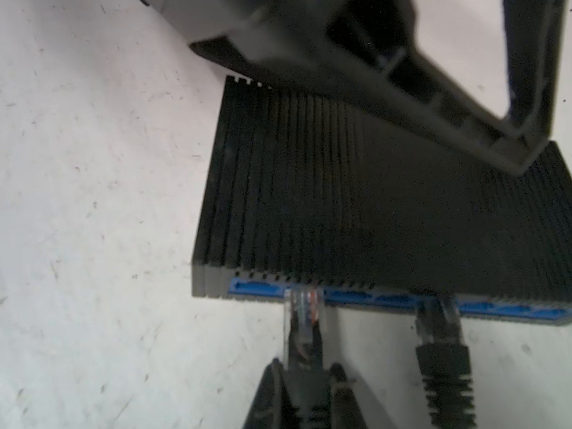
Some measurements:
> Compared with the jaws, is the switch seen at (397,214) on the left or the right?
A. left B. right
B.
> Along the approach direction, how far is the switch seen at (397,214) past the fingertips? Answer in centimetres. A rough figure will do.
3 centimeters
> Report the switch seen at (397,214)'s offset above or below the gripper's aim line in the end effector's frame.
A. up 3 centimeters B. down 3 centimeters
A.
> Determine, in the wrist camera frame, whether the TCP must shift up or down to point straight at the plug seen at (301,324).
A. up B. down
A.
